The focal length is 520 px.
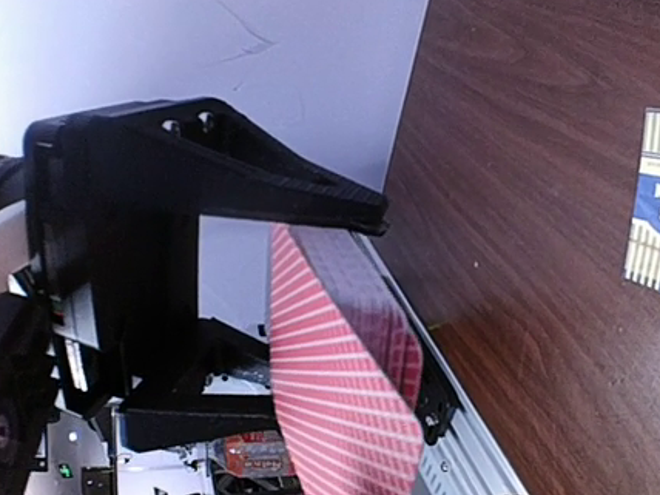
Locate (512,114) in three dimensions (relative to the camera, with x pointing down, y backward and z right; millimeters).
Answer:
(-100, -366, 135)

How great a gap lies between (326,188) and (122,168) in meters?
0.054

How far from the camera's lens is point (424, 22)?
49.4cm

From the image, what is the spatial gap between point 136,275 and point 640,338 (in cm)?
25.4

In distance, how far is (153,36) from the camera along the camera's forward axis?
49.9 centimetres

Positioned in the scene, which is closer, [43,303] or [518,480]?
[43,303]

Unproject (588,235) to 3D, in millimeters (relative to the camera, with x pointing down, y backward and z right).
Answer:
(-8, -294, 158)

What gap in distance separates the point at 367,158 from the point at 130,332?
491 mm

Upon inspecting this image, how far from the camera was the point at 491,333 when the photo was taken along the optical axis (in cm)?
39.3

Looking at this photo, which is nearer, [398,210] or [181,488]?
[398,210]

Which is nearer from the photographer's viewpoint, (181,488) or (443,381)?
(443,381)

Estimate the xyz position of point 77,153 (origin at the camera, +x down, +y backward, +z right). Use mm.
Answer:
(-25, -128, -68)

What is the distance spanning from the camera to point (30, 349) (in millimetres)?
105

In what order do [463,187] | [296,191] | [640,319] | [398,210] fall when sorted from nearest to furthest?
[296,191], [640,319], [463,187], [398,210]

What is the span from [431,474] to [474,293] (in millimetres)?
194

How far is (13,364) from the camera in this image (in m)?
0.097

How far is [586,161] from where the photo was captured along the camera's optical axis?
294 millimetres

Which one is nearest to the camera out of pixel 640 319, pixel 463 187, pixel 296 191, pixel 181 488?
pixel 296 191

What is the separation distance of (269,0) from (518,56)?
0.902 feet

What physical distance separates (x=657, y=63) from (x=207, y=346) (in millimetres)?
266

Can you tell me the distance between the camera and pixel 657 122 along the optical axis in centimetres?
21.9

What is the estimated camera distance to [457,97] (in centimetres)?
44.1

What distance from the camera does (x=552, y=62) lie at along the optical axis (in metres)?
0.319
